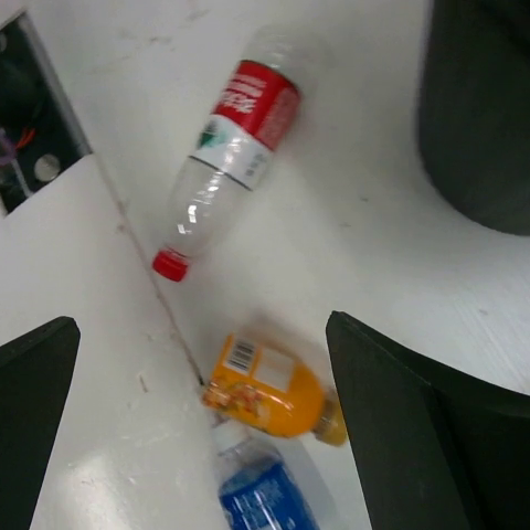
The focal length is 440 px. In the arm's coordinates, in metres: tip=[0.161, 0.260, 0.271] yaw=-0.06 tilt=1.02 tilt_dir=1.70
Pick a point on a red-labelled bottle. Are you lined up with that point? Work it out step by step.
Red-labelled bottle: at (252, 116)
Where the gripper would land, going straight down: (294, 321)
Error right in the picture ≈ -0.019 m
Error up in the picture ≈ 0.159 m
Picture right, in the arm's axes = (cos(yaw), sin(yaw)) = (cos(-0.06), sin(-0.06)) = (0.998, -0.060)
Picture up, in the arm's axes = (-sin(yaw), cos(yaw)) = (0.060, 0.998)
Move = error right × picture right + error up × picture up = -0.019 × (0.998, -0.060) + 0.159 × (0.060, 0.998) = (-0.009, 0.160) m
Goal = tip + move = (0.161, 0.260) + (-0.009, 0.160) = (0.152, 0.420) m
Length of the move = √((-0.009)² + 0.160²) = 0.160 m
Lined up (within 0.02 m)? 0.160 ≥ 0.02, so no
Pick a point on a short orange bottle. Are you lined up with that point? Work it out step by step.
Short orange bottle: at (262, 387)
Where the gripper would land, going straight down: (294, 321)
Error right in the picture ≈ -0.017 m
Error up in the picture ≈ -0.048 m
Picture right, in the arm's axes = (cos(yaw), sin(yaw)) = (cos(-0.06), sin(-0.06)) = (0.998, -0.060)
Picture up, in the arm's axes = (-sin(yaw), cos(yaw)) = (0.060, 0.998)
Move = error right × picture right + error up × picture up = -0.017 × (0.998, -0.060) + (-0.048) × (0.060, 0.998) = (-0.020, -0.047) m
Goal = tip + move = (0.161, 0.260) + (-0.020, -0.047) = (0.141, 0.213) m
Length of the move = √((-0.020)² + (-0.047)²) = 0.051 m
Lined up (within 0.02 m)? 0.051 ≥ 0.02, so no
